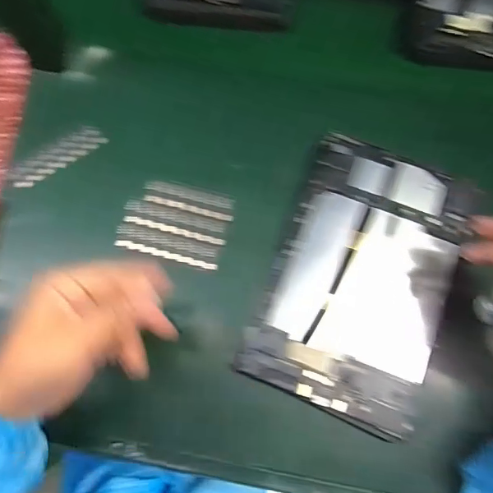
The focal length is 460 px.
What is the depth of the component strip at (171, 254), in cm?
42.8
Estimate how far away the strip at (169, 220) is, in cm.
43.6
